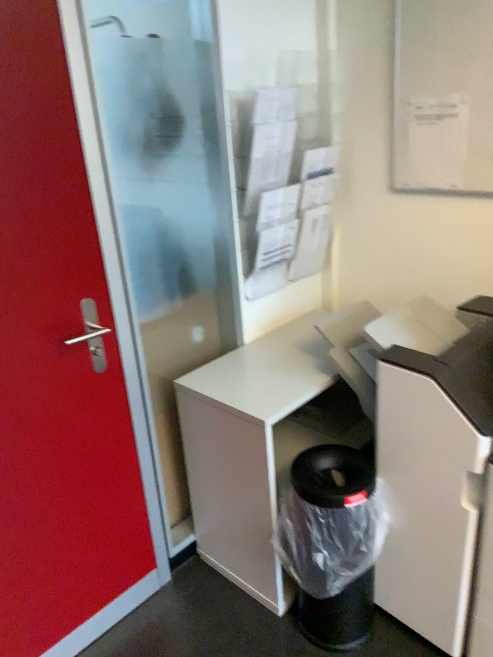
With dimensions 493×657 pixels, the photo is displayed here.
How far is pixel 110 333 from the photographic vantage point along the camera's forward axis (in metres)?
1.62

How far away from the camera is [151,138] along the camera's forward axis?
176 cm

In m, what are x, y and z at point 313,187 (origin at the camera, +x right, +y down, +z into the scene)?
(0.25, -0.50, 2.03)

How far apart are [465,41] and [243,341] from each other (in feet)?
4.06

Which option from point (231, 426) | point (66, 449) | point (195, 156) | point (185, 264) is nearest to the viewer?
point (66, 449)

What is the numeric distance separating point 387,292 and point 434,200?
425 mm

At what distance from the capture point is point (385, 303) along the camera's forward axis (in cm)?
221

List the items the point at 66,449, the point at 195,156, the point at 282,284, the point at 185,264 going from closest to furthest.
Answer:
the point at 66,449 → the point at 195,156 → the point at 282,284 → the point at 185,264

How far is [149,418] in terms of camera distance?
70.5 inches

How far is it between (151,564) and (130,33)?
1906 millimetres

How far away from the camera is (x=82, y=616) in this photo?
174 cm

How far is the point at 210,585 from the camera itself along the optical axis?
1995mm

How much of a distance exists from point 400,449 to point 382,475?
0.37 ft

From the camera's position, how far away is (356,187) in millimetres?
2141

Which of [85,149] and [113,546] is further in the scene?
[113,546]

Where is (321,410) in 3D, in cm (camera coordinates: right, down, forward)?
(31, 37, 222)

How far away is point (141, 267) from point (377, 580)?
1309 mm

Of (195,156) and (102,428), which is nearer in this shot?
(102,428)

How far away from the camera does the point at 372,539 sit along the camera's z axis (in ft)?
5.11

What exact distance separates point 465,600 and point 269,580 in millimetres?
619

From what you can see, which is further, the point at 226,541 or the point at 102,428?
the point at 226,541

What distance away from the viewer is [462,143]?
1.78m

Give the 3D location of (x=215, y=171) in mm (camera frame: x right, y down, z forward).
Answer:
(-100, -505, 1839)
